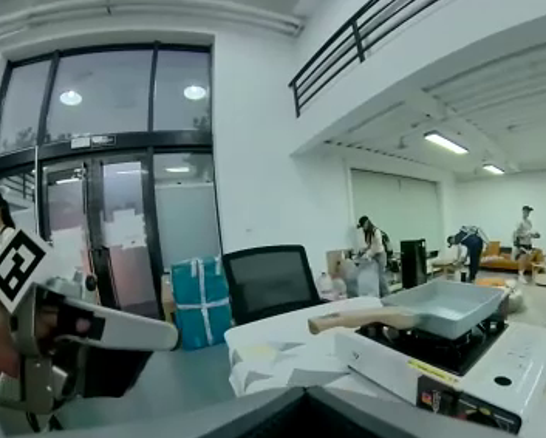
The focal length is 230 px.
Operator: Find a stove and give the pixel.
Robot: (478, 375)
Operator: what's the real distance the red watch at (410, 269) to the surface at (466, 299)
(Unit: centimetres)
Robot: Can't see any red watch
